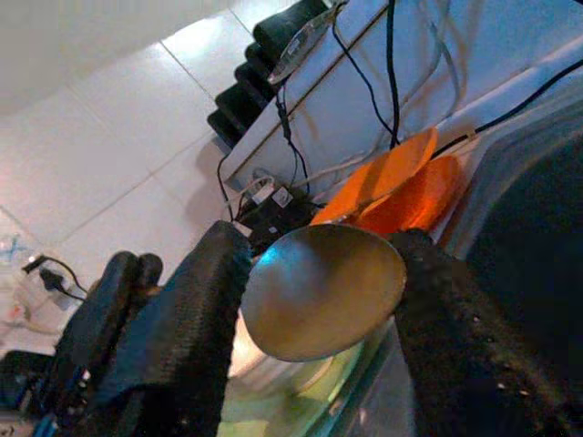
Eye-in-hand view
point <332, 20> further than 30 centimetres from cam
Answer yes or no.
yes
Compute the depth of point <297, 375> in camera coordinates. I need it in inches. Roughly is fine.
roughly 10 inches
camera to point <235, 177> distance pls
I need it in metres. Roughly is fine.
roughly 0.98 metres
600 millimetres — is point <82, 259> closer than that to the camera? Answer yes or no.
no
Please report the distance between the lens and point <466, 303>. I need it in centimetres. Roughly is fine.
roughly 7 centimetres
